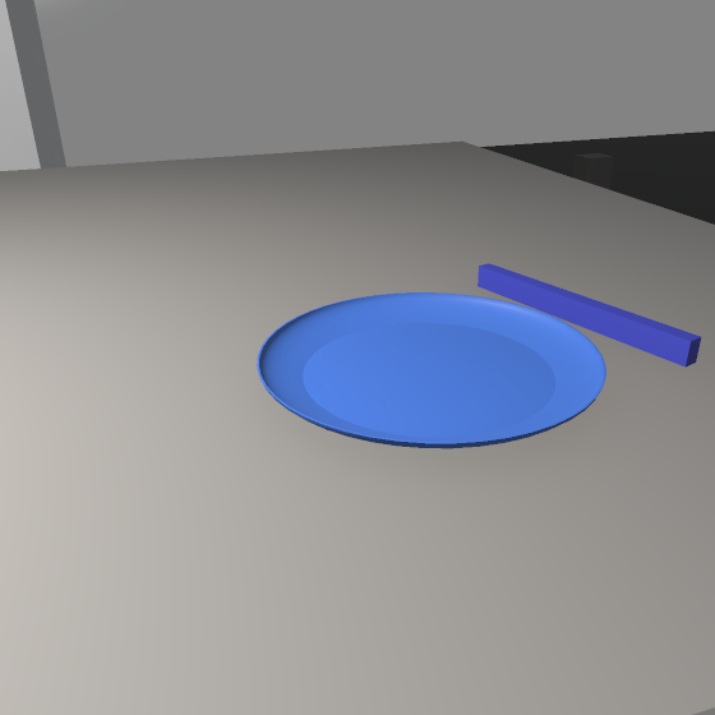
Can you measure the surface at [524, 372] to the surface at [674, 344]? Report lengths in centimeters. 8.5
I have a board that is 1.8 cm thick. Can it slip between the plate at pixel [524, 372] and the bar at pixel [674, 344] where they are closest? Yep.
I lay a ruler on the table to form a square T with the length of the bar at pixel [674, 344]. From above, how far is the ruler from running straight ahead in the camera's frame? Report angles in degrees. 56
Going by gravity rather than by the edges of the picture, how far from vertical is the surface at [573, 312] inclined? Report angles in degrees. 0
